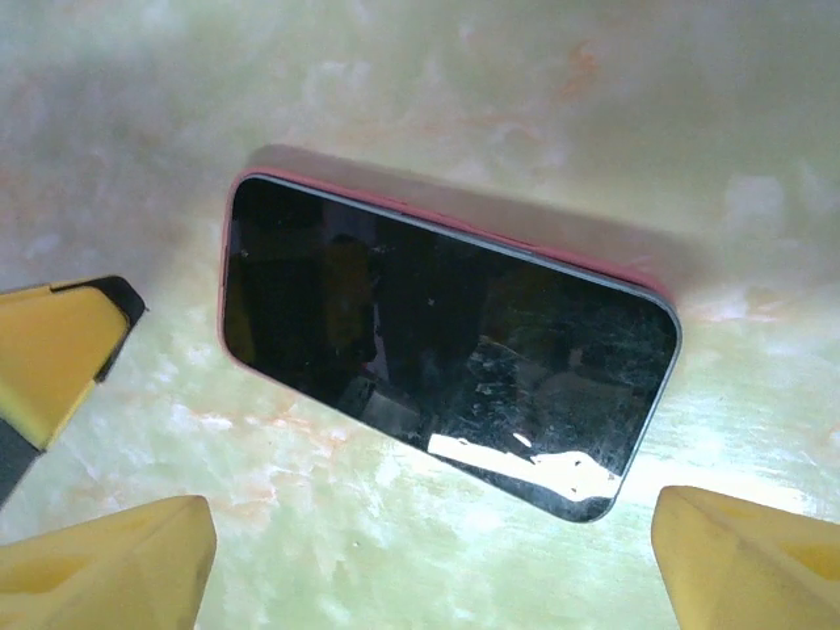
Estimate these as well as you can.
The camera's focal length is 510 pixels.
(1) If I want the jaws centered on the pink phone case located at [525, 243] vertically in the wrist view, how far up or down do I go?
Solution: Up by 2.8cm
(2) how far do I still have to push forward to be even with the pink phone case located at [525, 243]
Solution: 7.9cm
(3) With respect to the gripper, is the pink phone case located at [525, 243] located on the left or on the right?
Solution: Right
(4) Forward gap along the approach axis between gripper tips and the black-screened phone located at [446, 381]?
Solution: 6.7cm
